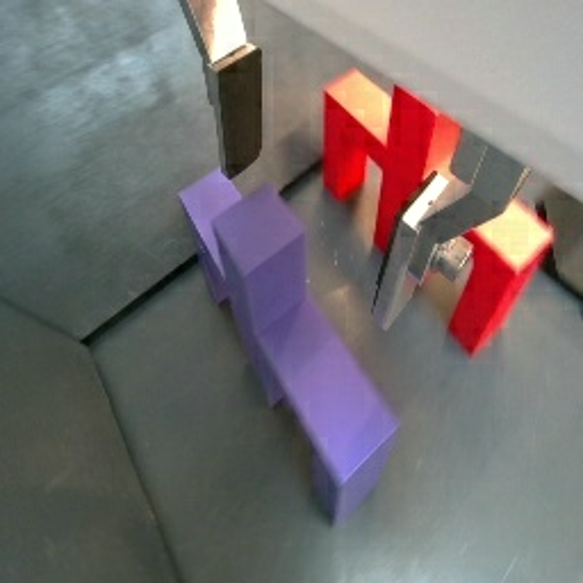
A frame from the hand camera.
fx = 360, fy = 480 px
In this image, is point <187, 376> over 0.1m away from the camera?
yep
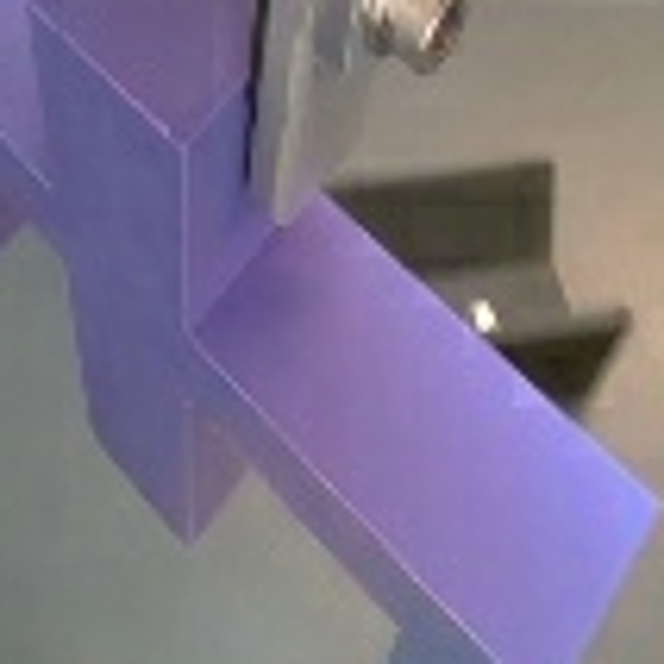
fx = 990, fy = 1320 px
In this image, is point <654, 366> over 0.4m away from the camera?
yep
